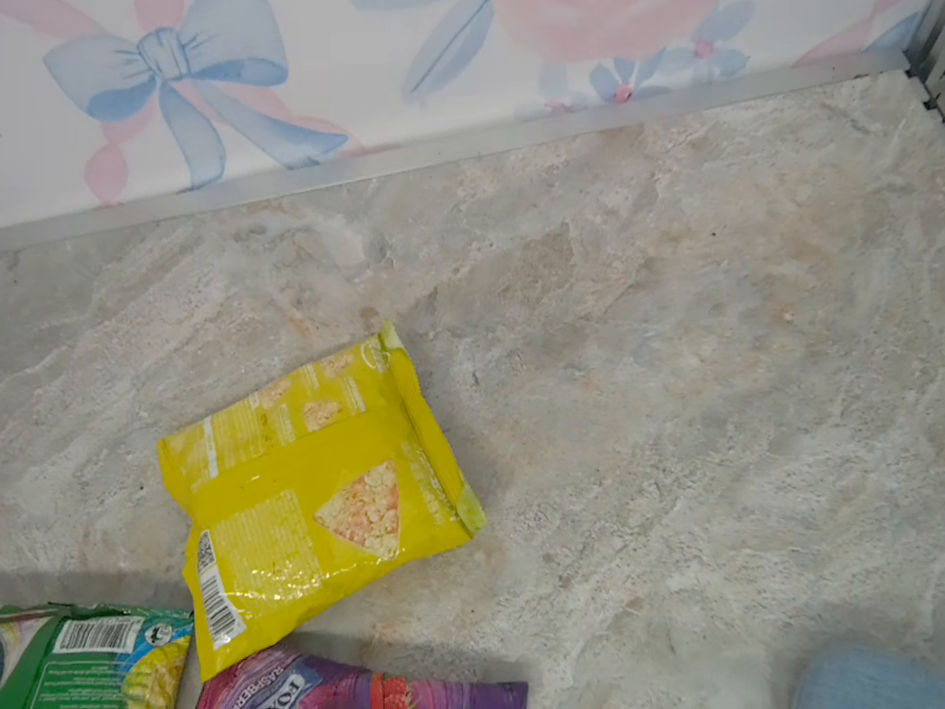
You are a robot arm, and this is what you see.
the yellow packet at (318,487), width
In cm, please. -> Somewhere near 13.4 cm.
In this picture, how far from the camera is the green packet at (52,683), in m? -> The depth is 0.281 m.
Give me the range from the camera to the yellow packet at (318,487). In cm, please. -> The camera is 29.9 cm from the yellow packet at (318,487).
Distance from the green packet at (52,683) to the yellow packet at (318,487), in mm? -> Just about 141 mm.
